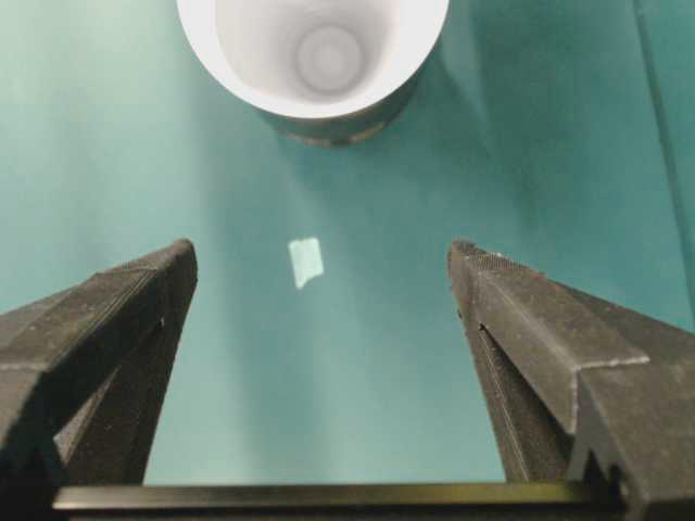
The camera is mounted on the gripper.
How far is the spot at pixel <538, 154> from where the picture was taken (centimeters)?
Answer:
approximately 29.2cm
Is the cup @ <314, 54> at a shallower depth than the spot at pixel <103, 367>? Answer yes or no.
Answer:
no
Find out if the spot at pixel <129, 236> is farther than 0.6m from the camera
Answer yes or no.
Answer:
no
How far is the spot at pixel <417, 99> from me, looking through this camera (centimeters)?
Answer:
approximately 29.3cm
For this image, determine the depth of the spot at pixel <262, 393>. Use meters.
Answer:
approximately 0.294m
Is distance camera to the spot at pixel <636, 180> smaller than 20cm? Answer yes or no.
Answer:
no
